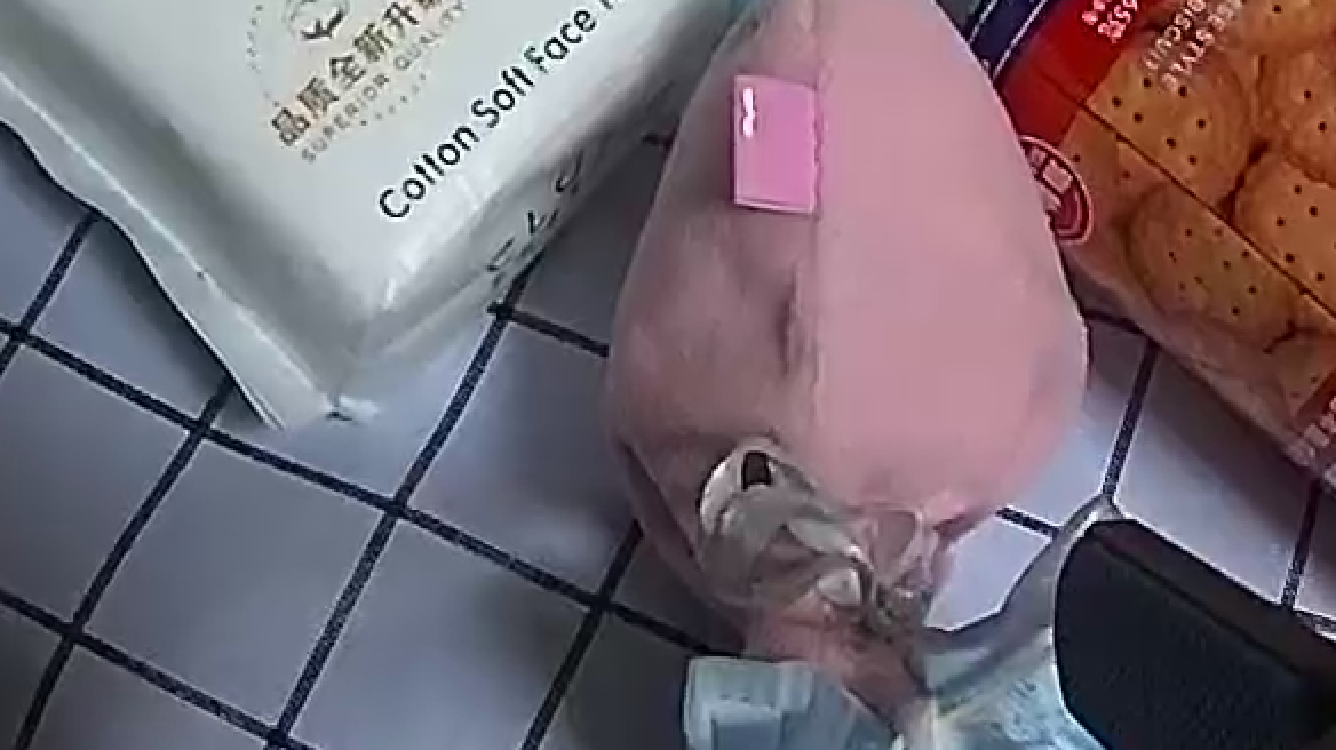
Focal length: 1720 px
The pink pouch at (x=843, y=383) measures 2.4 inches across.
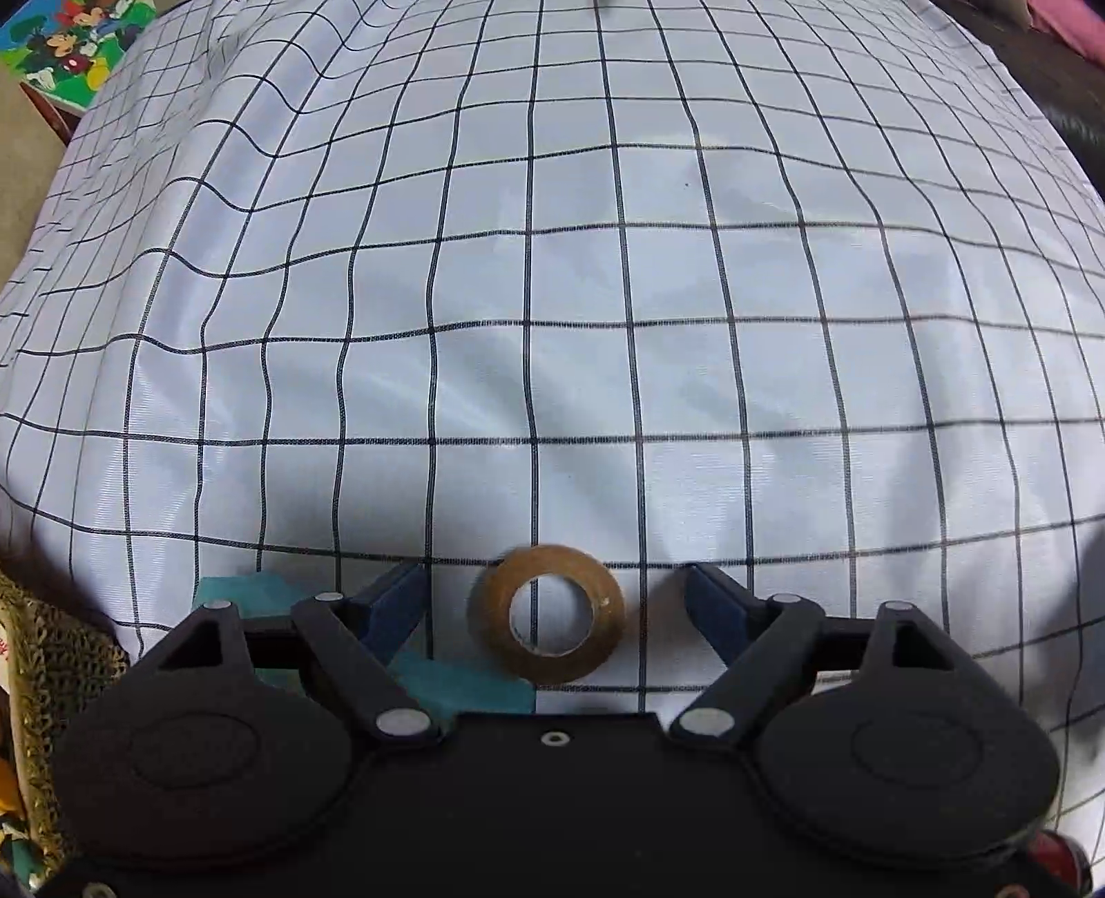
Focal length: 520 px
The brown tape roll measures 1.7 inches across.
